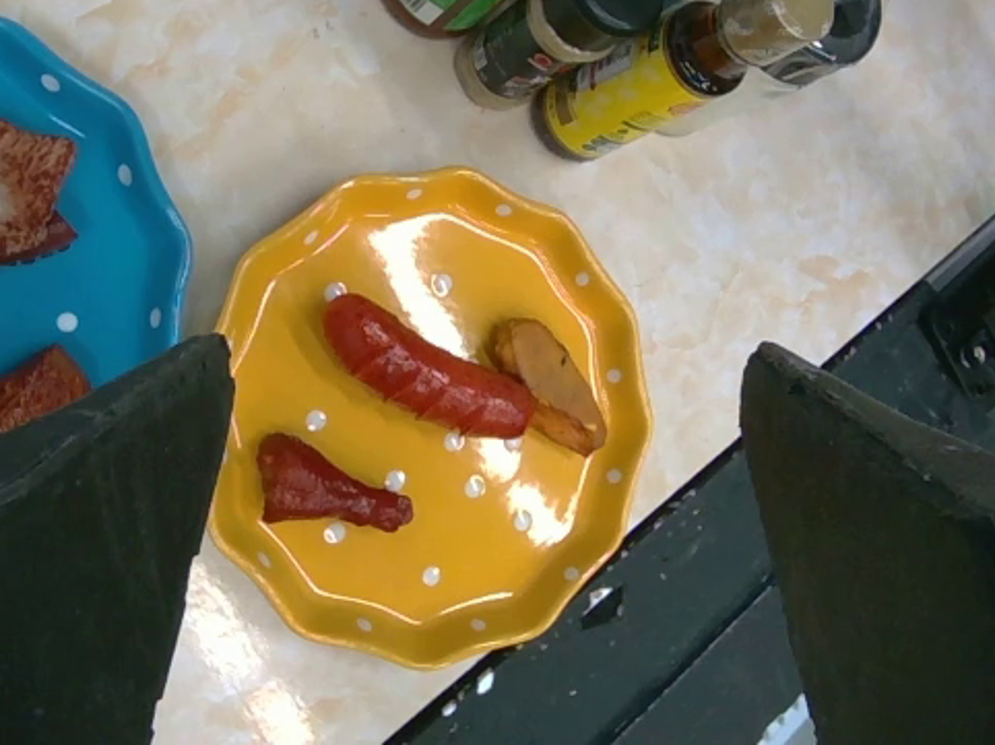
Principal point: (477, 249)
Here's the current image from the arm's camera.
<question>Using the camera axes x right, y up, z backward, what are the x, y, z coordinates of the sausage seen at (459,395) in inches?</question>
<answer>(-0.3, -2.2, -13.6)</answer>
